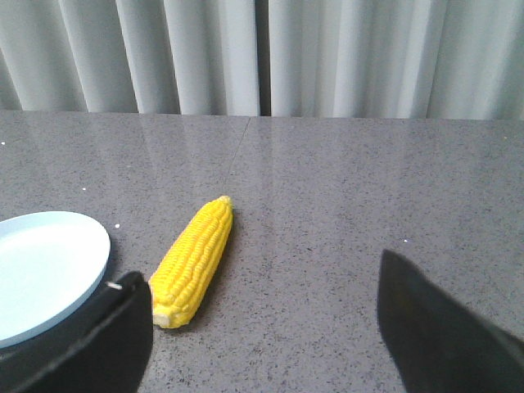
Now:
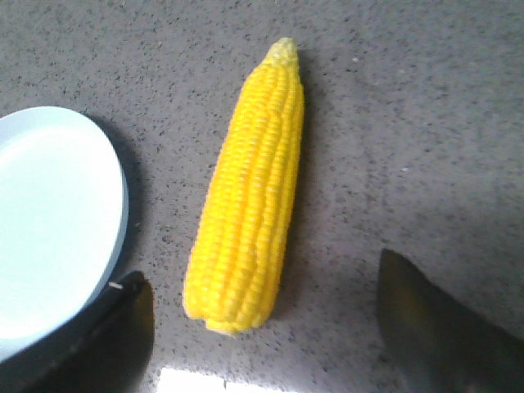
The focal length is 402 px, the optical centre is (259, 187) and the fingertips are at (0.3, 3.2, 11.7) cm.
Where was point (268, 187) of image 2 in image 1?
[206, 246]
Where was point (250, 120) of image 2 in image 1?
[202, 218]
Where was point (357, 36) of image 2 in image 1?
[265, 206]
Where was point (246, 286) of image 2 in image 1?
[184, 285]
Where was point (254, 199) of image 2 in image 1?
[197, 248]
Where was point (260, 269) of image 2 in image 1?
[194, 280]
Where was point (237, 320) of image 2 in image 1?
[174, 302]
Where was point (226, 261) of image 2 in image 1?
[176, 271]
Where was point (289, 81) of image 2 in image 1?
[226, 209]
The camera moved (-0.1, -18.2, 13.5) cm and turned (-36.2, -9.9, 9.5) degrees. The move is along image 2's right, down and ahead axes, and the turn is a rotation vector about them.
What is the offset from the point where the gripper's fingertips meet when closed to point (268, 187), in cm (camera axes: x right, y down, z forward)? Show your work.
Match in image 1: (206, 246)
Lens distortion: small
With the camera's turn undone = (206, 246) rotated by (36.2, 9.9, -9.5) degrees = (264, -21)
Shift in y = -21 - 187 = -208 px
Pixels from centre = -21 - 187 = -208 px
Depth = (focal length * move down - pixels from centre * move ahead) / shift = (402 * (-18.2) - (-208) * 13.5) / (-208) = (-7316.4 - (-2808)) / (-208) = -4508.4 / (-208) = 21.7 cm
Right of the camera = (x - centre x) * depth / focal length = (268 - 259) * 21.7 / 402 = 0.5 cm
Down from the camera = (y - centre y) * depth / focal length = (187 - 187) * 21.7 / 402 = 0.0 cm
From the fingertips = (right, down, depth) - fingertips = (0.5, 0.0, 21.7) - (0.3, 3.2, 11.7) = (0.2, -3.2, 10.0) cm
Would the fingertips close on that exact spot? no
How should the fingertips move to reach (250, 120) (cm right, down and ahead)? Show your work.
Match in image 1: (202, 218)
Lens distortion: small
With the camera's turn undone = (202, 218) rotated by (36.2, 9.9, -9.5) degrees = (253, -55)
Shift in y = -55 - 120 = -175 px
Pixels from centre = -55 - 187 = -242 px
Depth = (focal length * move down - pixels from centre * move ahead) / shift = (402 * (-18.2) - (-242) * 13.5) / (-175) = (-7316.4 - (-3267)) / (-175) = -4049.4 / (-175) = 23.1 cm
Right of the camera = (x - centre x) * depth / focal length = (250 - 259) * 23.1 / 402 = -0.5 cm
Down from the camera = (y - centre y) * depth / focal length = (120 - 187) * 23.1 / 402 = -3.9 cm
From the fingertips = (right, down, depth) - fingertips = (-0.5, -3.9, 23.1) - (0.3, 3.2, 11.7) = (-0.8, -7.1, 11.4) cm
Would the fingertips close on that exact spot? no
